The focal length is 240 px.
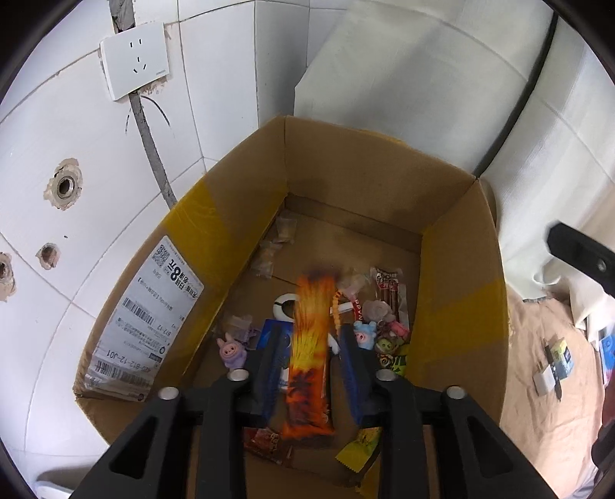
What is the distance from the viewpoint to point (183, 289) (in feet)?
0.57

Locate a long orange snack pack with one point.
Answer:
[309,352]

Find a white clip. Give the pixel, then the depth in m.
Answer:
(280,302), 0.267 m

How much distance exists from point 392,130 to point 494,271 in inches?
6.72

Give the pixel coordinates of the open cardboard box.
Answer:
(457, 299)

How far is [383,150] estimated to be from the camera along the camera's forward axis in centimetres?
22.6

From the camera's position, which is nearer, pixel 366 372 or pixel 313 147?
pixel 366 372

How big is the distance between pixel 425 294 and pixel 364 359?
183mm

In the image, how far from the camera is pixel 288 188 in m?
0.32

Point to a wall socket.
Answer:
(134, 71)

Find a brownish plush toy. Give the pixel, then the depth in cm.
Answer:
(379,309), 24.9 cm

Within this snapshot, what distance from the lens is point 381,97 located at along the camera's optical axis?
0.18 metres

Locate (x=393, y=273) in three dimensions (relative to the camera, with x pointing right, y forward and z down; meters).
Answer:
(0.111, 0.307, 0.007)

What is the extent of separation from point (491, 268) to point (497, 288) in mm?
22

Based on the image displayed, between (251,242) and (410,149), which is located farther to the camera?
(251,242)

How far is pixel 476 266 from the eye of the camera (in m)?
0.17

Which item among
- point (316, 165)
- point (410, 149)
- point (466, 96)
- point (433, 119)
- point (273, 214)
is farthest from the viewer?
point (273, 214)

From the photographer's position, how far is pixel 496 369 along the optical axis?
0.10m

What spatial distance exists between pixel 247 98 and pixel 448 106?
0.721 feet

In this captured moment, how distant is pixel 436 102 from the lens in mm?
161

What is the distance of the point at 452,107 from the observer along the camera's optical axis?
15.9cm

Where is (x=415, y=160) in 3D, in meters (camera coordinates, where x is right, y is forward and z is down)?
(0.113, 0.220, -0.117)
